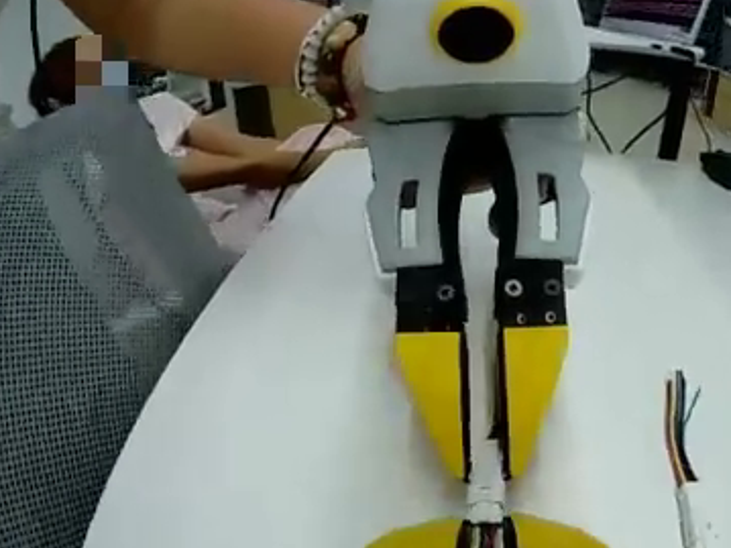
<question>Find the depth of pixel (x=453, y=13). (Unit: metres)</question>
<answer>0.108 metres</answer>
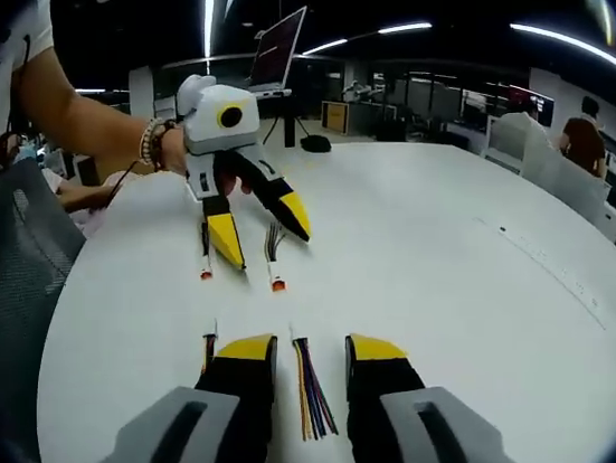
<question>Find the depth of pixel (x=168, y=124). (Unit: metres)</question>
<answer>0.235 metres</answer>
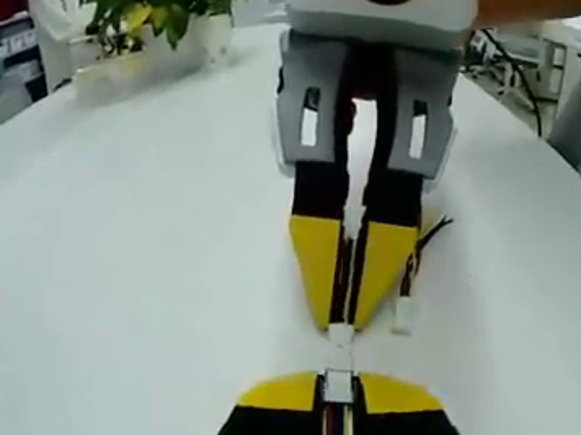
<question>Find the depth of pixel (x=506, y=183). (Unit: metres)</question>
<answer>0.228 metres</answer>
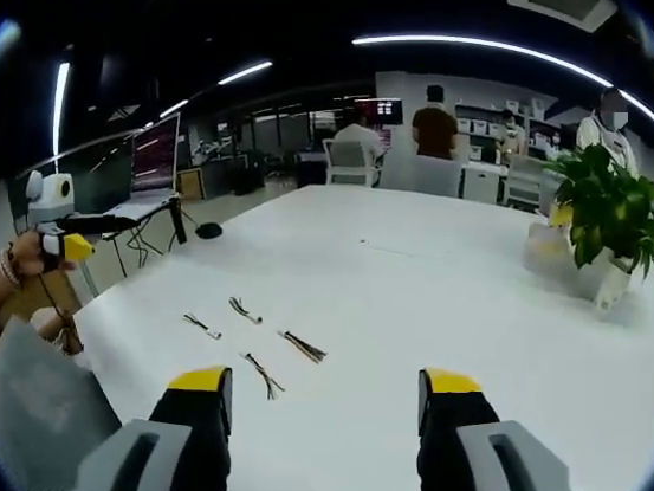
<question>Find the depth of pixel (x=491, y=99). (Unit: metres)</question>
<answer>3.723 metres</answer>
